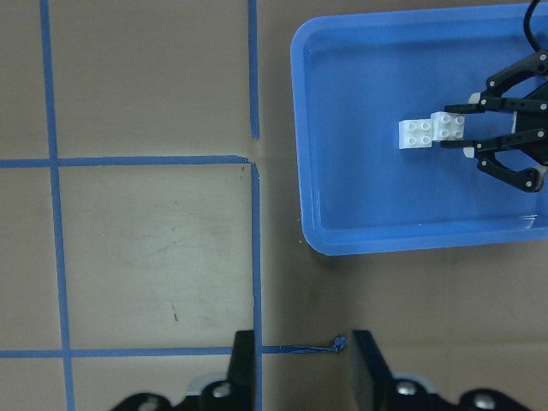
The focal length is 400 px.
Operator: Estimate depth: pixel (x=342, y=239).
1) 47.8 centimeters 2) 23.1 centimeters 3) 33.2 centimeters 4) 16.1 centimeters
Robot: 1)
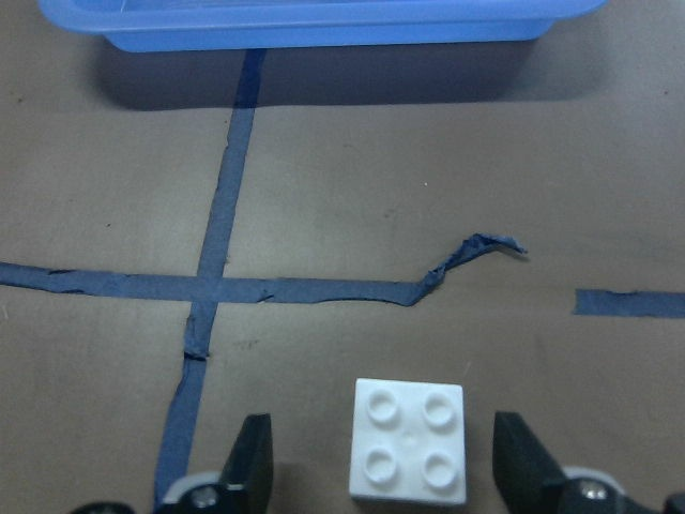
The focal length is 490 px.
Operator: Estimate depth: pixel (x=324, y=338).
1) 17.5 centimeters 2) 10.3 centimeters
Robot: 1)
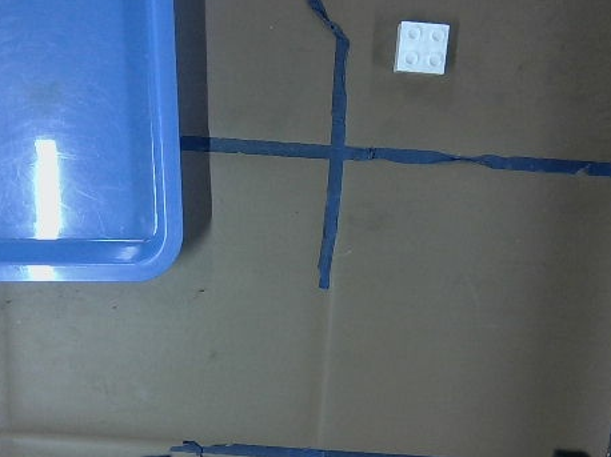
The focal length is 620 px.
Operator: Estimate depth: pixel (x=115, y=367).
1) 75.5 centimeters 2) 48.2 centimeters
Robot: 2)
